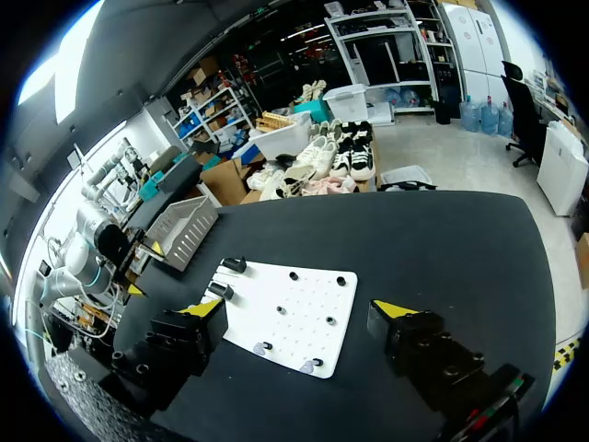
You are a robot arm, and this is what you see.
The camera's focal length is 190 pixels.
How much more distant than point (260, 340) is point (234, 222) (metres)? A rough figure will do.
0.3 m
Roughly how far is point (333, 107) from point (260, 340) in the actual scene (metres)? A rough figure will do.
1.4 m
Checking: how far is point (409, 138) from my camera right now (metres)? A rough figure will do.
1.8 m
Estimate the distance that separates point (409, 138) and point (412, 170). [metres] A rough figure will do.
0.8 m
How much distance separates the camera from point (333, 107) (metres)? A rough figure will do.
1.1 m
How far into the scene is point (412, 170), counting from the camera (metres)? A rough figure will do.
1.4 m
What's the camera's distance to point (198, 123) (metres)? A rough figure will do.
3.4 m
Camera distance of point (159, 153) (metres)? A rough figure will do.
3.5 m
